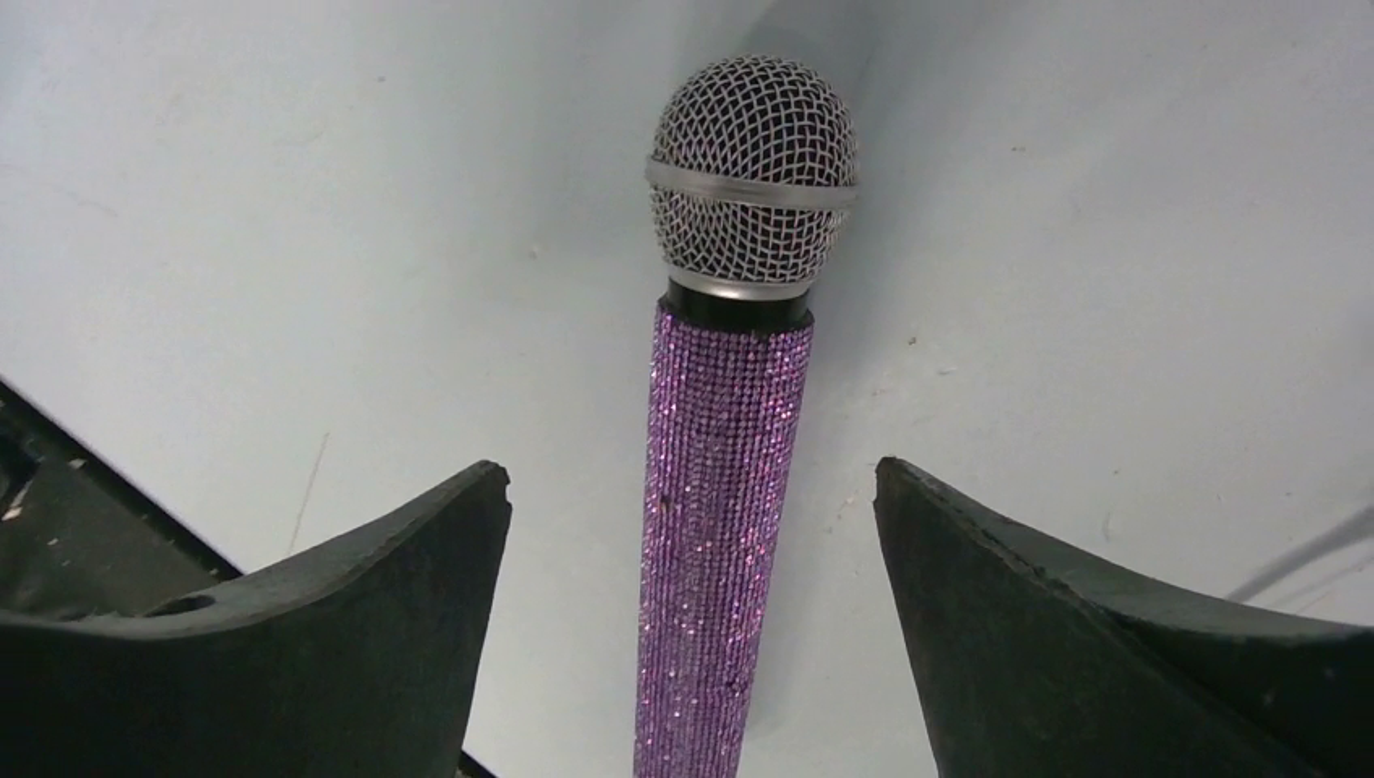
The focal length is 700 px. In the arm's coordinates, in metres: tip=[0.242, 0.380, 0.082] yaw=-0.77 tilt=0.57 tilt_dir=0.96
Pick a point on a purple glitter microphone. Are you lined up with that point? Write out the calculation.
Purple glitter microphone: pixel (751, 174)
Spot straight below the gripper: (698, 442)
Gap right in the image ≈ 0.011 m
Gap up in the image ≈ 0.061 m
Image right, in the arm's axes = (cos(yaw), sin(yaw)) = (cos(-0.77), sin(-0.77)) = (0.718, -0.696)
Image up, in the arm's axes = (-sin(yaw), cos(yaw)) = (0.696, 0.718)
Move = gap right × image right + gap up × image up = 0.011 × (0.718, -0.696) + 0.061 × (0.696, 0.718) = (0.050, 0.036) m
Goal = tip + move = (0.242, 0.380) + (0.050, 0.036) = (0.292, 0.416) m
Distance to move = √(0.050² + 0.036²) = 0.062 m
Lined up (within 0.02 m)? 0.062 ≥ 0.02, so no
